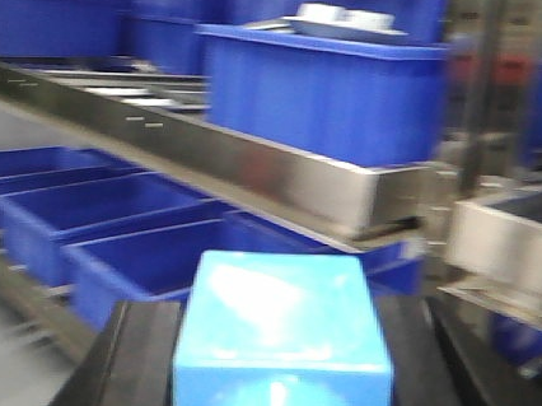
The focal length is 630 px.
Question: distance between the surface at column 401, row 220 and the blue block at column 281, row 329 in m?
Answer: 0.70

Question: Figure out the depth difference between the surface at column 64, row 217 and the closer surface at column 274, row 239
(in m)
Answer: 0.27

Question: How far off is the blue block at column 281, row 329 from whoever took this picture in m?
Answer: 0.10

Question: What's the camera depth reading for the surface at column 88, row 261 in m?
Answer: 1.48

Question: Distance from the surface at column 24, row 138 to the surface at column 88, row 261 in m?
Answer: 1.09

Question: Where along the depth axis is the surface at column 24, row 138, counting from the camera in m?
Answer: 2.37

